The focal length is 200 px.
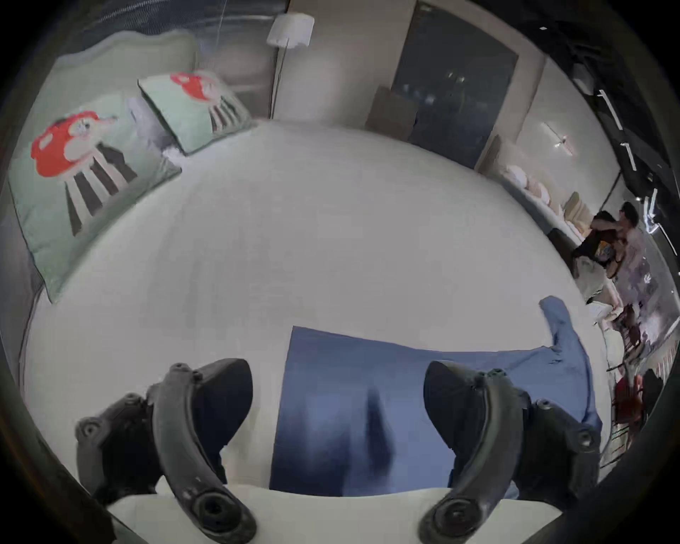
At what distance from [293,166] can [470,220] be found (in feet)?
1.47

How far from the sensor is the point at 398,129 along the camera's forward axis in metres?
1.33

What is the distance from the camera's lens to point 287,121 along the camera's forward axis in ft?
2.61

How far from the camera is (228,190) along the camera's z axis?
31.7 cm

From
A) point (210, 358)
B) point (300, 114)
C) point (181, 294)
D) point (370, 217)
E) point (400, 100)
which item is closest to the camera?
point (210, 358)

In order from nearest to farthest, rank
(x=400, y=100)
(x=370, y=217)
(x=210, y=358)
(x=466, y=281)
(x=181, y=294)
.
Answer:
1. (x=210, y=358)
2. (x=181, y=294)
3. (x=466, y=281)
4. (x=370, y=217)
5. (x=400, y=100)

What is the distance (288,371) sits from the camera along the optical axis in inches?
6.21

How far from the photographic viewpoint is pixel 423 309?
8.98 inches

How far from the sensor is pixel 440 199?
1.500ft

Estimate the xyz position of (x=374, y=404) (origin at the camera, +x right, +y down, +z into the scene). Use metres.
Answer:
(0.030, 0.115, 0.149)

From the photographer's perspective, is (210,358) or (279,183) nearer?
(210,358)

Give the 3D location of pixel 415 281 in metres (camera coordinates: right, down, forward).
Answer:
(0.099, 0.013, 0.255)

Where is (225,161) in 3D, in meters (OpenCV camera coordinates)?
(-0.285, -0.275, 0.401)

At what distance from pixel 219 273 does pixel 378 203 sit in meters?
0.30

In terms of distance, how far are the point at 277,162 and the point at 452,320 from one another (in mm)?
480

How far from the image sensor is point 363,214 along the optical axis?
33.1cm

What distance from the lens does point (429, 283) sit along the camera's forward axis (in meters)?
0.26

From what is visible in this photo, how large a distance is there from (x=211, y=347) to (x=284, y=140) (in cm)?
64.2

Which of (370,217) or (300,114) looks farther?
(300,114)

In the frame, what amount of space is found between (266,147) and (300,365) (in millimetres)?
584

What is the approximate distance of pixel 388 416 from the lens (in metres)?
0.14

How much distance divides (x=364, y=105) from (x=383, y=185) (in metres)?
2.16

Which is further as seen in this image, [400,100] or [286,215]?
[400,100]
